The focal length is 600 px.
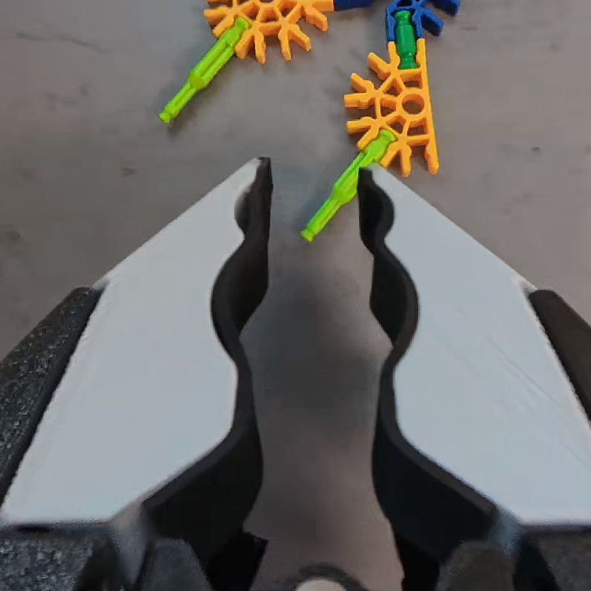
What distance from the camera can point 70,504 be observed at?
0.07 metres

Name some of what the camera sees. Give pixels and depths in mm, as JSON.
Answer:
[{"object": "blue-and-orange assembly", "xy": [394, 16], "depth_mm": 160}]

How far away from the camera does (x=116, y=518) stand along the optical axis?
0.07 m

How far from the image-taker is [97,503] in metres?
0.07

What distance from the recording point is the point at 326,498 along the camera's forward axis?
0.16 meters

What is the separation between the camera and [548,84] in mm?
160

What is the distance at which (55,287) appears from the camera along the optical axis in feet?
0.57
